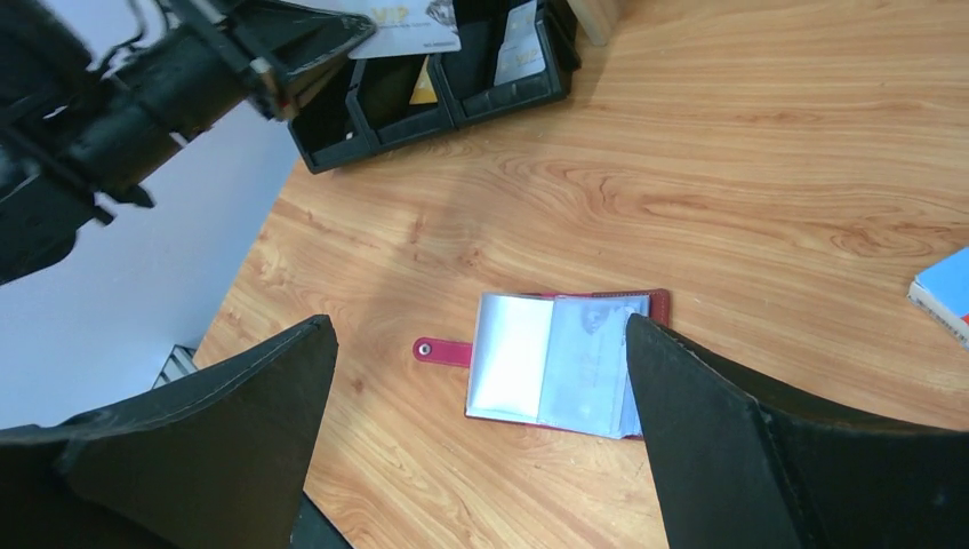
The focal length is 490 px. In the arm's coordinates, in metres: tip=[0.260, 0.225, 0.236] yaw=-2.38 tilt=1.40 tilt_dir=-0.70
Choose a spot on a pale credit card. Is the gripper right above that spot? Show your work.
Pale credit card: at (415, 22)
Spot straight below the gripper: (665, 435)
Offset right in the image ≈ -0.087 m
Offset up in the image ≈ 0.282 m
Image right, in the arm's axes = (cos(yaw), sin(yaw)) = (cos(-2.38), sin(-2.38)) = (-0.724, -0.690)
Image up, in the arm's axes = (-sin(yaw), cos(yaw)) = (0.690, -0.724)
Move = offset right × image right + offset up × image up = -0.087 × (-0.724, -0.690) + 0.282 × (0.690, -0.724) = (0.258, -0.144) m
Target = tip + move = (0.260, 0.225) + (0.258, -0.144) = (0.518, 0.081) m
Length of the move = √(0.258² + (-0.144)²) = 0.295 m
Lined up (within 0.02 m)? 0.295 ≥ 0.02, so no
